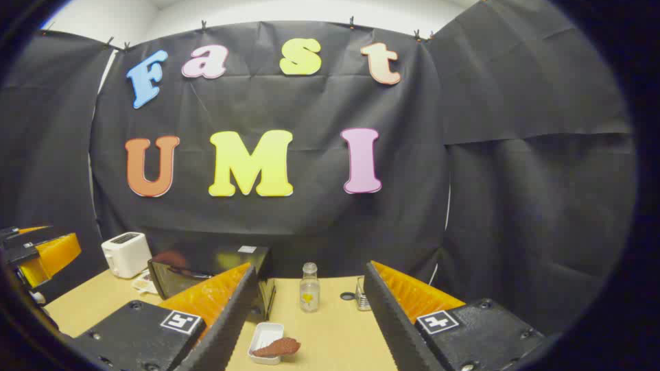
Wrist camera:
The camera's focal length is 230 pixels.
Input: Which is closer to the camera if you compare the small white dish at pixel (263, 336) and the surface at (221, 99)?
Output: small white dish at pixel (263, 336)
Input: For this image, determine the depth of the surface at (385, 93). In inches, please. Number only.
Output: 35.8
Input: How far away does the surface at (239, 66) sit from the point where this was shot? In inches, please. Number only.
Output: 32.2
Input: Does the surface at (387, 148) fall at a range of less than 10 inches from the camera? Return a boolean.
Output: false
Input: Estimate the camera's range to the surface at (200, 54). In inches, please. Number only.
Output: 30.3
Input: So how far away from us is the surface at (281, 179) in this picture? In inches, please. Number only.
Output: 34.5
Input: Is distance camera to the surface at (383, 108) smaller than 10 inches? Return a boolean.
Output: false
